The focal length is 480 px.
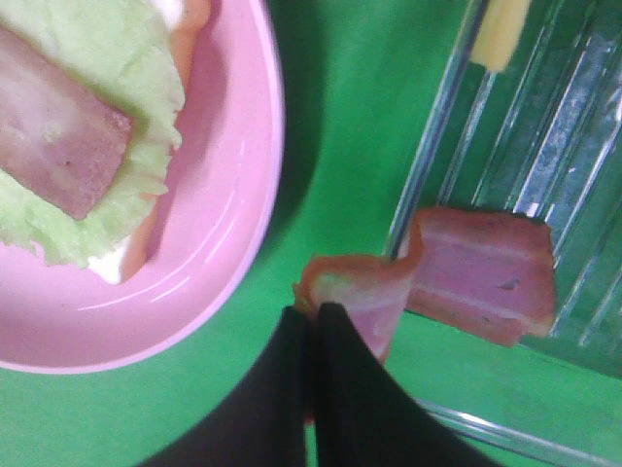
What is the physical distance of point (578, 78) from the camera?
151mm

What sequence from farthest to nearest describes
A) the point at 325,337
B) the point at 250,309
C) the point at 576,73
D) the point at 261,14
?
1. the point at 250,309
2. the point at 576,73
3. the point at 261,14
4. the point at 325,337

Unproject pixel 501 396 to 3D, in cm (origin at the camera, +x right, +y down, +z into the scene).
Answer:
(7.6, 7.2, 19.6)

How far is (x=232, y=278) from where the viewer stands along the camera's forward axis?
0.160m

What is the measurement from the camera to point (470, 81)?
0.156 m

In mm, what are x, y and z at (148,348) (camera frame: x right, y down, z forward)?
(-59, 48, 177)

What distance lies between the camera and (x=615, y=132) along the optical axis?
0.155m

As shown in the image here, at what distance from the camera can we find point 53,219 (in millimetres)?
167

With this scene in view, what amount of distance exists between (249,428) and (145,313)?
135mm

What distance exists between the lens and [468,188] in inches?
6.59

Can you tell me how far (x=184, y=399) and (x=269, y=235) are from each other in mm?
94

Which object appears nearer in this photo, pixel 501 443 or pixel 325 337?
pixel 325 337

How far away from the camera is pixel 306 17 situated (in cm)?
15.9

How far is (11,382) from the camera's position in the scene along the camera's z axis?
241mm

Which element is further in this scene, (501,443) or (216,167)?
(501,443)

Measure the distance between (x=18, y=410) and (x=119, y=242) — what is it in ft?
0.475

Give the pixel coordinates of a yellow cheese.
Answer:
[505, 33]

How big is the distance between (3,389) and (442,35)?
25.7 cm
